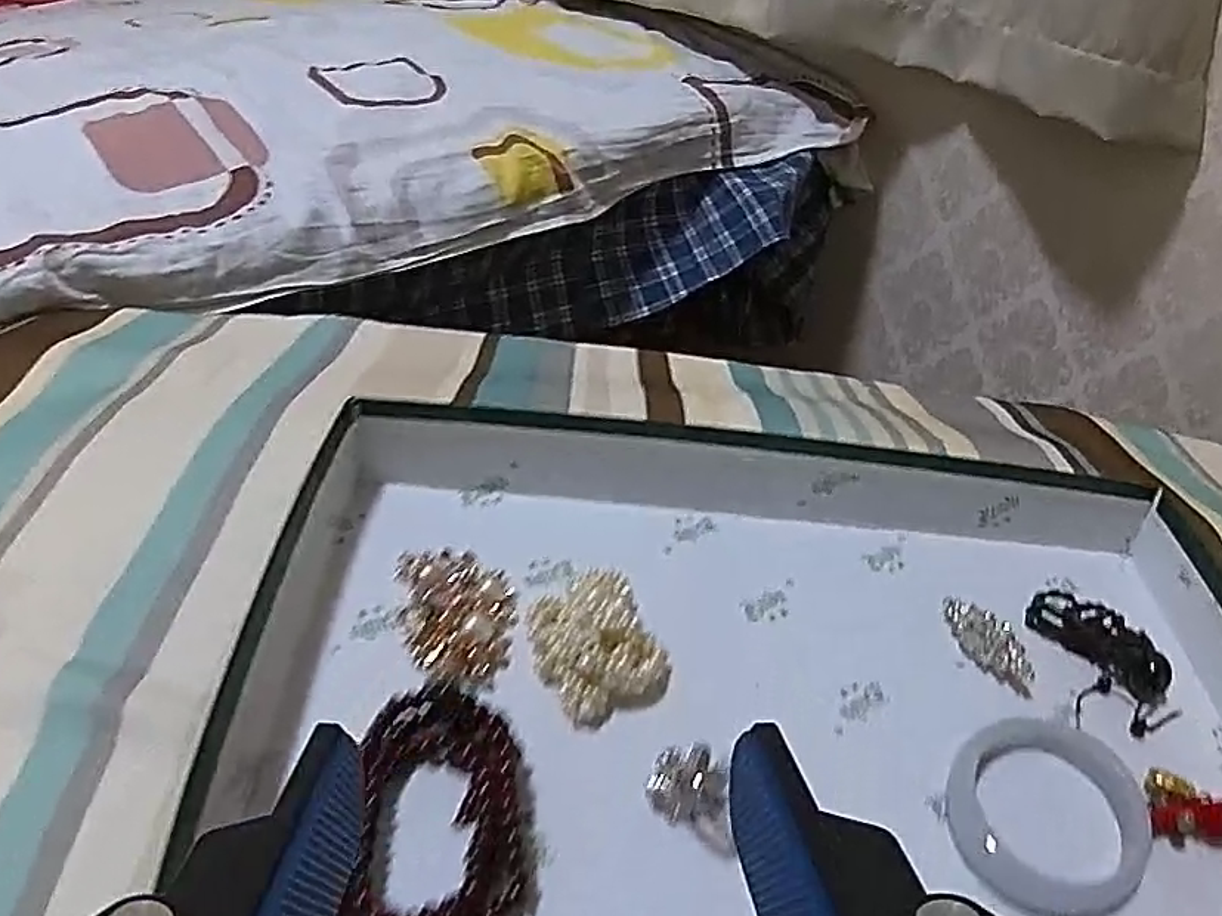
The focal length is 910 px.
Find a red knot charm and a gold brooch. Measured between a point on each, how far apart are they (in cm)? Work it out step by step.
Red knot charm: at (1191, 810), depth ≈ 22.2 cm
Gold brooch: at (452, 610), depth ≈ 27.2 cm
Offset in the image plane ≈ 23.7 cm
Depth offset = 27.2 − 22.2 = 5.0 cm
Straight-line distance = √(offset in the image plane² + depth offset²) = √(23.7² + 5.0²) = 24.2 cm
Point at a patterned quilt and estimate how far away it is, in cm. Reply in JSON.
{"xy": [76, 175], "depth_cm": 53.9}
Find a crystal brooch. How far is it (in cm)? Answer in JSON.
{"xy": [987, 640], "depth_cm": 29.0}
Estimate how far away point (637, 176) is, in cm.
76.8
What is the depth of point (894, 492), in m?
0.33
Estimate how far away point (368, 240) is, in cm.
62.2
